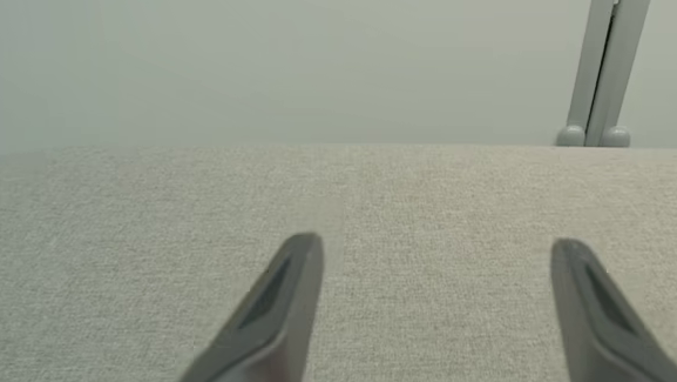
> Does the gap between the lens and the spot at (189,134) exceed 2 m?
no
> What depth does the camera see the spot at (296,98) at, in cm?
The spot at (296,98) appears at a camera distance of 79.4 cm.
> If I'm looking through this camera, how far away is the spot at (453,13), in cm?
The spot at (453,13) lies at roughly 72.3 cm from the camera.
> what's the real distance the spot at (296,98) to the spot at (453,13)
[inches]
A string stretched from the spot at (296,98) to the spot at (453,13) would measure 9.3 in.
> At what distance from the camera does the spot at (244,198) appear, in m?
In this image, the depth of the spot at (244,198) is roughly 0.364 m.
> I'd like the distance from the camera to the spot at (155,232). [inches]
Along the camera's viewing axis, the spot at (155,232) is 13.2 in out.
